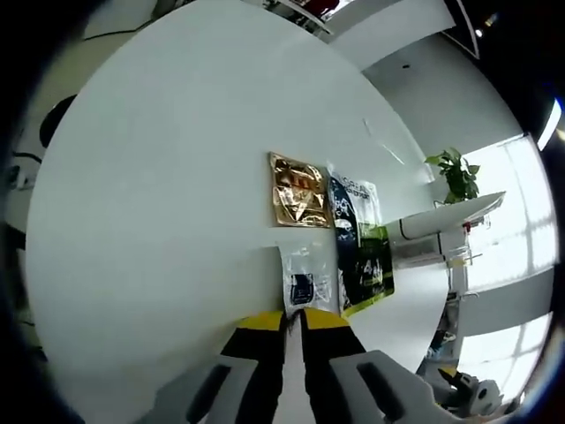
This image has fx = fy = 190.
**Depth-wise, point (313, 325) or point (325, 271): which comes first?**
point (313, 325)

**Depth-wise, point (320, 216) or point (402, 94): which comes first?**
point (320, 216)

**Depth-wise, point (299, 82) or point (192, 296): which comes first?**
point (192, 296)

